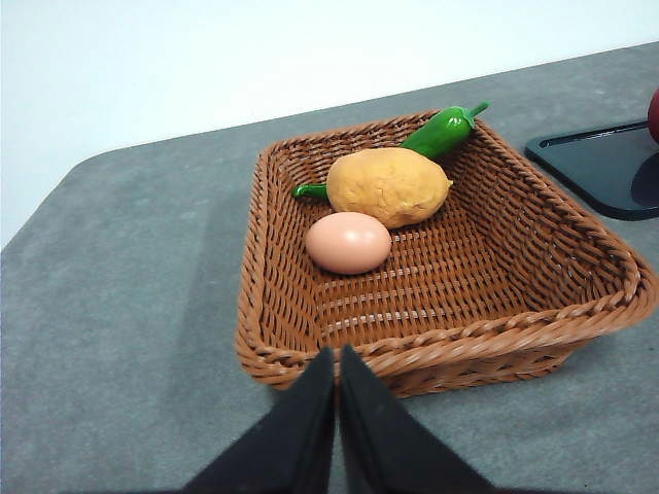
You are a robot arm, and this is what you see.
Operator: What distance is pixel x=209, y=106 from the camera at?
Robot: Around 27.0 inches
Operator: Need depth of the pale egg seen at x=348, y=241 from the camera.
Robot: Around 12.2 inches
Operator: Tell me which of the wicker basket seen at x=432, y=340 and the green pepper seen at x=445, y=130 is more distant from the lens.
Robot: The green pepper
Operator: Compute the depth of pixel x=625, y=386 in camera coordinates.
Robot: Around 9.4 inches
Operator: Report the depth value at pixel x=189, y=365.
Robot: Around 11.7 inches
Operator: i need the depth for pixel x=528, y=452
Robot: Around 8.6 inches
